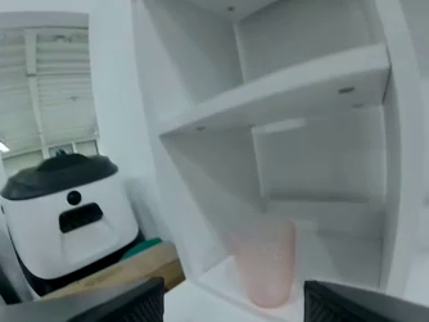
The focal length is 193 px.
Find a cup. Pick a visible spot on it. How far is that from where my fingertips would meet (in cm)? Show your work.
Where the fingertips would meet: at (217, 282), depth ~ 10.7 cm
Cup: at (265, 263), depth ~ 21.5 cm
Forward = object depth - fingertip depth = 21.5 - 10.7 = 10.8 cm
Right of the fingertips ~ 4.8 cm
Down from the fingertips ~ 3.1 cm
Distance = sqrt(forward**2 + right**2 + down**2) = sqrt(10.8**2 + 4.8**2 + 3.1**2) = 12.2 cm
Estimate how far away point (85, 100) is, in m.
2.860
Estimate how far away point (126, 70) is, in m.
0.750
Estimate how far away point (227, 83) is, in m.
0.347
